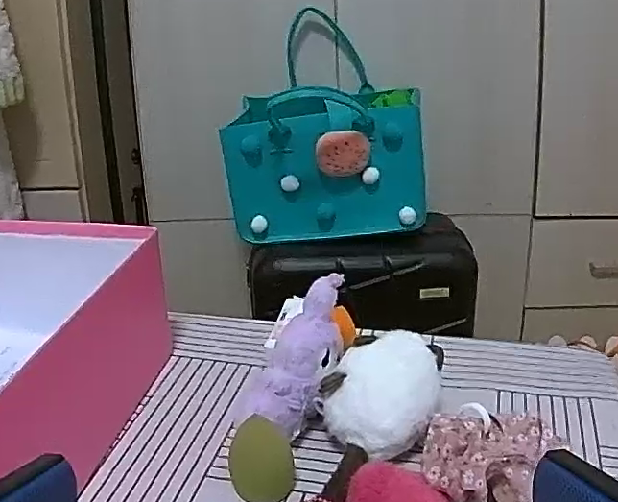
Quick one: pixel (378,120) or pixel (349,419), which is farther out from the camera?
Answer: pixel (378,120)
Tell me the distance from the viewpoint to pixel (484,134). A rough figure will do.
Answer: 122cm
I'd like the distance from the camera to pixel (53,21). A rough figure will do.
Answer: 127cm
